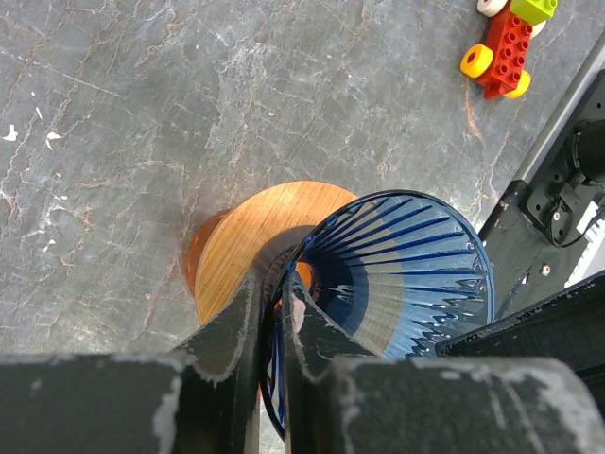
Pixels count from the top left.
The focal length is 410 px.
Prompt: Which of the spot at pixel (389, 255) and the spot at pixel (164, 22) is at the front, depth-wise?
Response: the spot at pixel (389, 255)

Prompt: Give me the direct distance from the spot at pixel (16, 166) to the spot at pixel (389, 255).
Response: 24.9cm

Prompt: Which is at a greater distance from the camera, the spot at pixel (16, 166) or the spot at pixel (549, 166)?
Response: the spot at pixel (549, 166)

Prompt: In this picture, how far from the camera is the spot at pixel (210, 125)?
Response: 30.8cm

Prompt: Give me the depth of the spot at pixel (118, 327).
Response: 28.4cm

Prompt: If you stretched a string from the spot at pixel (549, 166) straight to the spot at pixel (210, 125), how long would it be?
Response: 33.9cm

